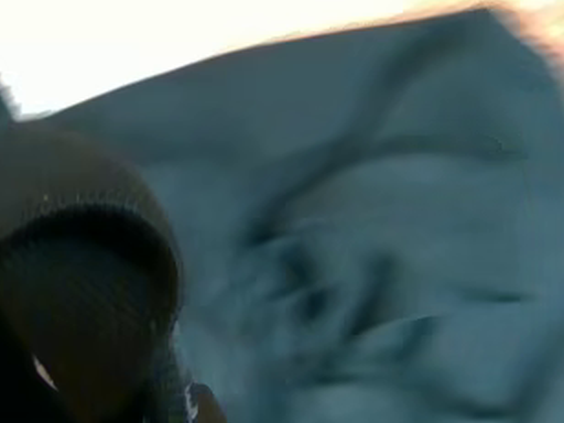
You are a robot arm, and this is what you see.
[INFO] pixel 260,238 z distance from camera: 24.7 cm
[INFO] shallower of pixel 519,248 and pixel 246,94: pixel 246,94
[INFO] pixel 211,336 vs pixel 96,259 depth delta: 10.2 cm
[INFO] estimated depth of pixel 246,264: 24.3 cm
